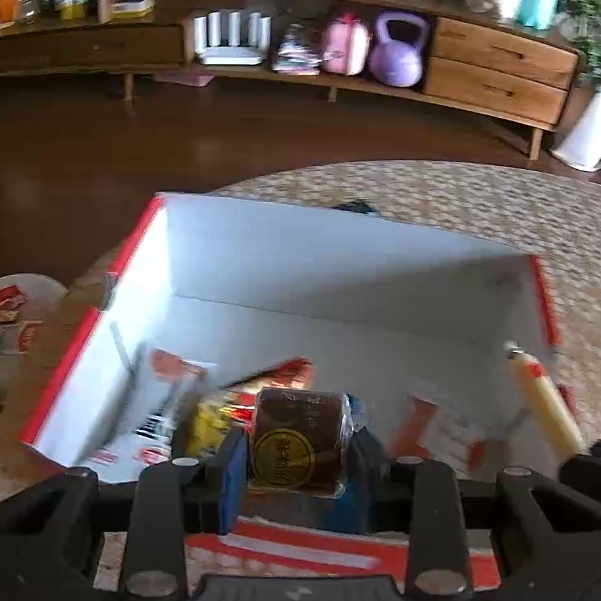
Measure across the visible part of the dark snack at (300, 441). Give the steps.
Physical size ~ 2.9 cm
Endpoints: (296, 491), (306, 391)
Size in pixels = sqrt((306 - 296)**2 + (491 - 391)**2) = 100 px
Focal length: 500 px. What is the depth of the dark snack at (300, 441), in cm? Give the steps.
Distance = focal length * physical size / size in pixels = 500 * 2.9 / 100 = 14.5 cm
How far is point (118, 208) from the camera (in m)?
1.31
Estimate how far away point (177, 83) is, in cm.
181.6
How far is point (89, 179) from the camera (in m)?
1.40
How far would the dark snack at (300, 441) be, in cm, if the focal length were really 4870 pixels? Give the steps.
Distance = focal length * physical size / size in pixels = 4870 * 2.9 / 100 = 141.2 cm
